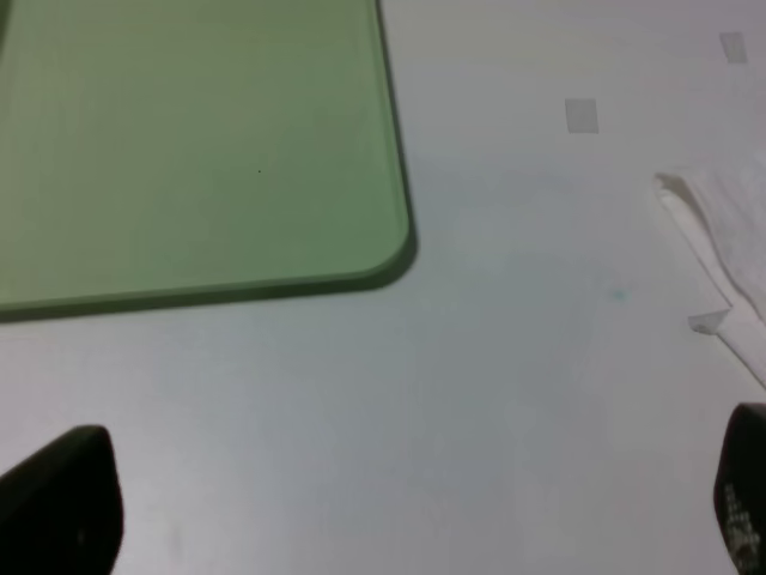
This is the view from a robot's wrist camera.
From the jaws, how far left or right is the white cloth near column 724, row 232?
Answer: 0.19 meters to the right
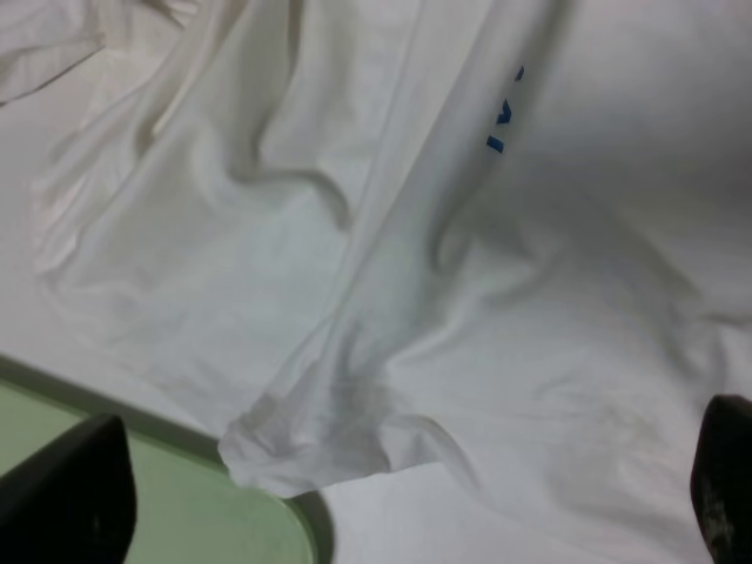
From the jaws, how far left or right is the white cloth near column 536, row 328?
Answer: 0.06 meters to the right
